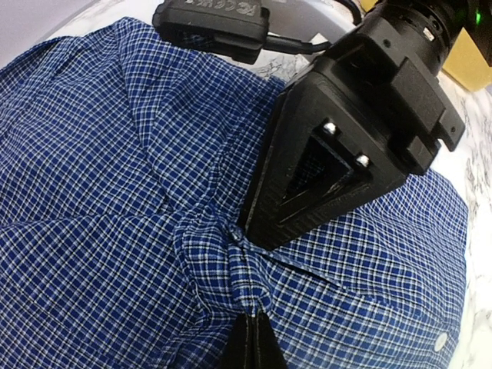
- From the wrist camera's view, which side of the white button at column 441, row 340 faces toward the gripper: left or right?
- left
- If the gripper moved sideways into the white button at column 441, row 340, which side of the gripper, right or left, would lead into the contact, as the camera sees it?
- right
